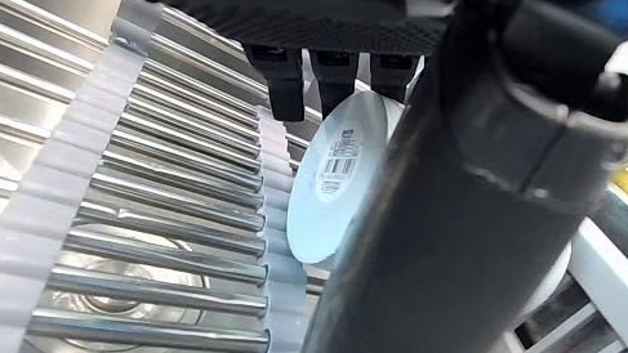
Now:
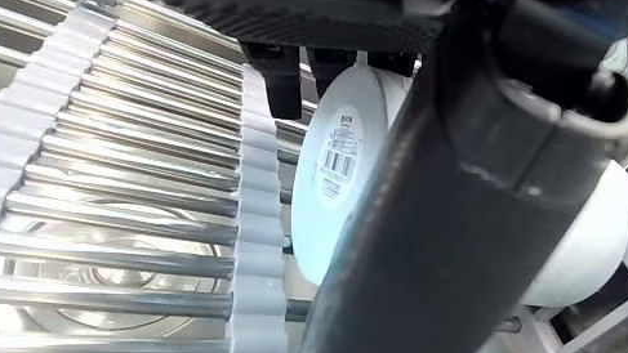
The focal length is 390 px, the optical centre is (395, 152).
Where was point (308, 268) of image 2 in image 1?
hidden
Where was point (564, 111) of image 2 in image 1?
on the gripper
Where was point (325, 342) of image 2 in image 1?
on the gripper
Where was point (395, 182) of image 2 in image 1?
on the gripper
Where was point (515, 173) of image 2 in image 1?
on the gripper
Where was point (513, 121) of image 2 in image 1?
on the gripper
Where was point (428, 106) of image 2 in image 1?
on the gripper
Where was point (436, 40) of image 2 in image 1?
on the gripper
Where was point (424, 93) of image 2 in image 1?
on the gripper
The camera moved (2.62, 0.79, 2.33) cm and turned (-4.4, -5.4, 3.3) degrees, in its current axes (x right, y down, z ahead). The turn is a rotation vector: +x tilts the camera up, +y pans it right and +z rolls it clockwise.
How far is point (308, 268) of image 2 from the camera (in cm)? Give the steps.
In image 1: hidden, so can't triangulate
Depth: about 11.6 cm
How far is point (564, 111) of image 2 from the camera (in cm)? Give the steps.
In image 1: it moves with the camera, so can't triangulate
Depth: about 5.9 cm
